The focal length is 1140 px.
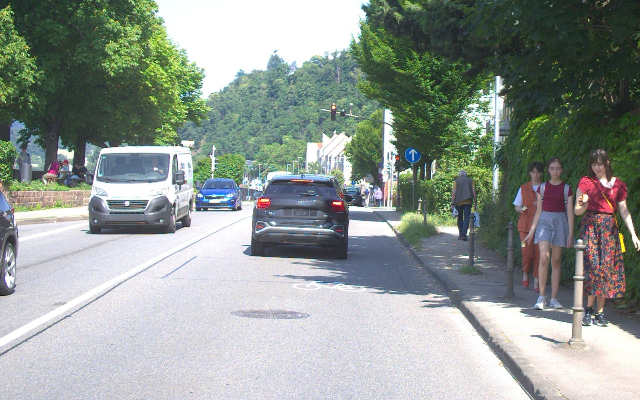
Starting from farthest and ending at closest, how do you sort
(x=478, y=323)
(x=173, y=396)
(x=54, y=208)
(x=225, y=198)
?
1. (x=225, y=198)
2. (x=54, y=208)
3. (x=478, y=323)
4. (x=173, y=396)

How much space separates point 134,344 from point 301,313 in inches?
115

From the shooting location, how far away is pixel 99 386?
7843 mm

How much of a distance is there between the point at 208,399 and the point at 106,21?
137 ft

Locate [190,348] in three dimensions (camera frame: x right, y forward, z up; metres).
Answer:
(-1.06, 9.54, -1.27)

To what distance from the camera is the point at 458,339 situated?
35.4 feet

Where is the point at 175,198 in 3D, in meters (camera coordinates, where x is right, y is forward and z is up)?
(-3.43, 27.47, -0.07)

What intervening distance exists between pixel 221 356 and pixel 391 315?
336 centimetres

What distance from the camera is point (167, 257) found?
752 inches

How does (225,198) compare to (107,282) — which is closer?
(107,282)

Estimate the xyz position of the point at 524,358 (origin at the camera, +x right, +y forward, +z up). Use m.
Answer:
(1.64, 9.09, -1.29)

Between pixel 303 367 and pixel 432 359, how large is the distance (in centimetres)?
121

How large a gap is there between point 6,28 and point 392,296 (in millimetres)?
31667

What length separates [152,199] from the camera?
90.1ft

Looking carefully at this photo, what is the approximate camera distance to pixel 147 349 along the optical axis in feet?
31.5

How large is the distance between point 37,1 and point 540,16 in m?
37.9

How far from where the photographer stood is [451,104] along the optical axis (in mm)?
36863

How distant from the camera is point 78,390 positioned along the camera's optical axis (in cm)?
773

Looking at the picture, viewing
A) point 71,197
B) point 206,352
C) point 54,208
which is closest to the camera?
point 206,352

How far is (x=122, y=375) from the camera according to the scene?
8.31 m

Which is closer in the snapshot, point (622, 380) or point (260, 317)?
point (622, 380)

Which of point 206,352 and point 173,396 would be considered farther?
point 206,352

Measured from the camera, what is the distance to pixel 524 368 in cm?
885
